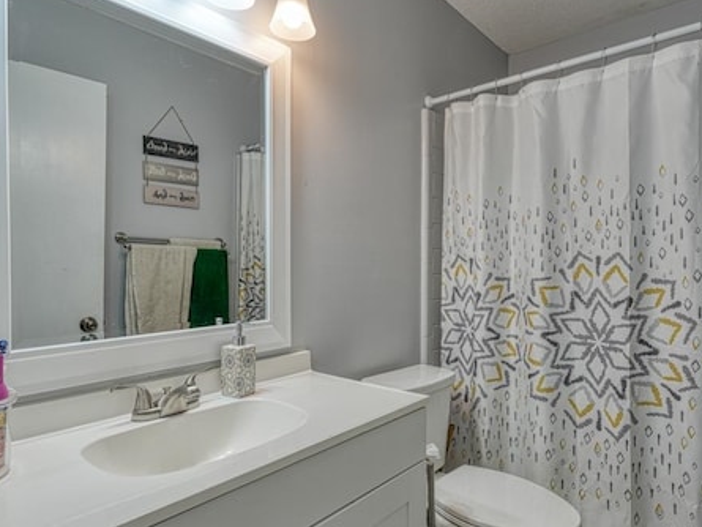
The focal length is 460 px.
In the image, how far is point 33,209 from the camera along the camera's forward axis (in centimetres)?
99

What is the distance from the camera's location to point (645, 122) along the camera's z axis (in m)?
1.41

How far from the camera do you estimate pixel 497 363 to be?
178 centimetres

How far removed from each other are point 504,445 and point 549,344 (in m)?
0.47

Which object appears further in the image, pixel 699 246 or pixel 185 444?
pixel 699 246

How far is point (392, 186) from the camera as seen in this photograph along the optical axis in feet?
5.88

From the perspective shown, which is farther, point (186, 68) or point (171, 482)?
point (186, 68)

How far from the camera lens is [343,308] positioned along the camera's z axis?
1.60 m

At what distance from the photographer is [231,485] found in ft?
2.40

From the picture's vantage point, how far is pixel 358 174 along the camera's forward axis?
1.66 m

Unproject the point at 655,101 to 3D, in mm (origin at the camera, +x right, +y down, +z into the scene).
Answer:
(971, -515, 1378)

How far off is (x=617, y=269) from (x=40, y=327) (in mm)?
1583

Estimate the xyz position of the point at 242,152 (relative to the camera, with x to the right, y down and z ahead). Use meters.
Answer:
(-0.30, -0.32, 1.34)

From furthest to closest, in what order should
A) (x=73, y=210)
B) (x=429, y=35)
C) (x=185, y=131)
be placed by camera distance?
(x=429, y=35), (x=185, y=131), (x=73, y=210)

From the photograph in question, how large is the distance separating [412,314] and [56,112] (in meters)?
1.34

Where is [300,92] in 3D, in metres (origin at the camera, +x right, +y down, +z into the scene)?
(-0.15, -0.54, 1.48)

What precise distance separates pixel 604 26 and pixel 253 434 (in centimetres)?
245

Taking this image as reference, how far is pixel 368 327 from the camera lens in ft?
5.54

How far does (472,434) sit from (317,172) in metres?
1.24

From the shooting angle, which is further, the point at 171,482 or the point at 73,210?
the point at 73,210

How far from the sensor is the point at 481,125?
181cm

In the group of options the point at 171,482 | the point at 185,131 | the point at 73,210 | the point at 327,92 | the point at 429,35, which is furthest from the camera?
the point at 429,35

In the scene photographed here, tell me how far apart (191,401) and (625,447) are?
1349mm
